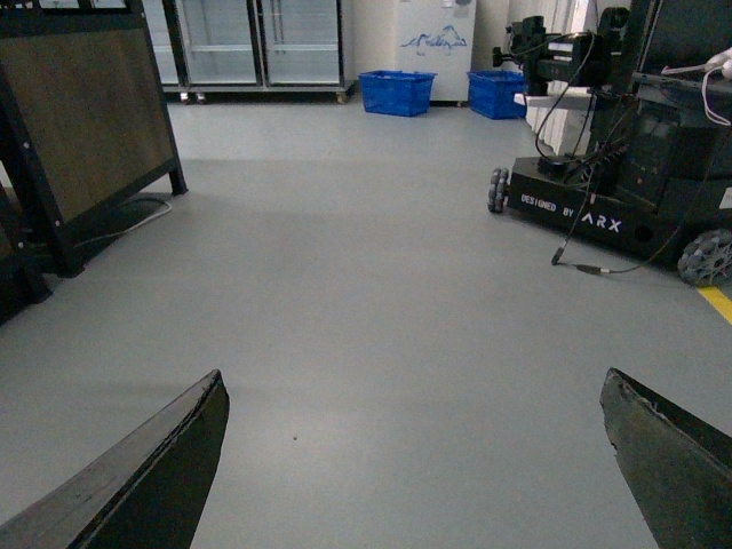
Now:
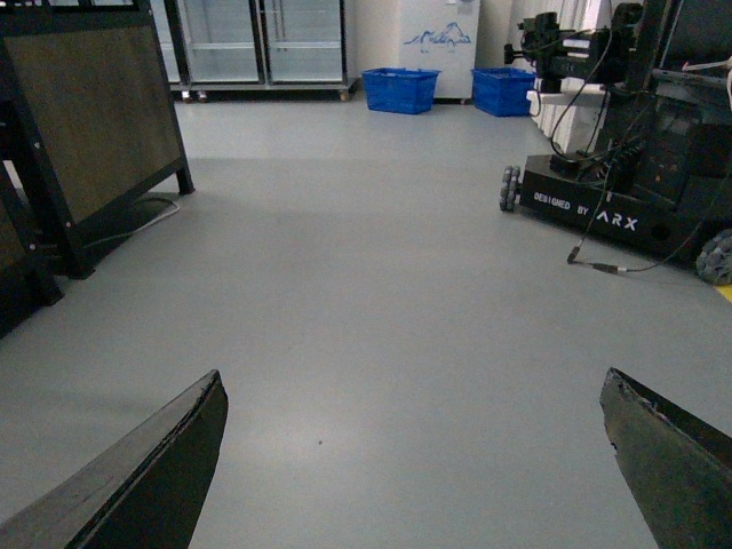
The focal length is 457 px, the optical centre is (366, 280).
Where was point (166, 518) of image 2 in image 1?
on the gripper
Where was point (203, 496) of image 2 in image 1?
on the gripper
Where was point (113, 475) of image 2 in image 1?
on the gripper
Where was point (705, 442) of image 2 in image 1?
on the gripper
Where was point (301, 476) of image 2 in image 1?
[290, 471]
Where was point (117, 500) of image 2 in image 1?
on the gripper
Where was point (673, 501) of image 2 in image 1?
on the gripper
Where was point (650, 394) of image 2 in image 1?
on the gripper
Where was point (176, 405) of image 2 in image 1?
on the gripper
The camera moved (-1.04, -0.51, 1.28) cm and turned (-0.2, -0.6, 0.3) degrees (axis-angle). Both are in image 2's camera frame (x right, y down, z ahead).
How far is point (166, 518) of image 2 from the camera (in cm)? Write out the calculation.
In image 1: it moves with the camera, so can't triangulate
Depth by eye ≈ 7.7 cm
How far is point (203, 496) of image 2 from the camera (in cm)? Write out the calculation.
In image 1: it moves with the camera, so can't triangulate
Depth by eye ≈ 8.7 cm
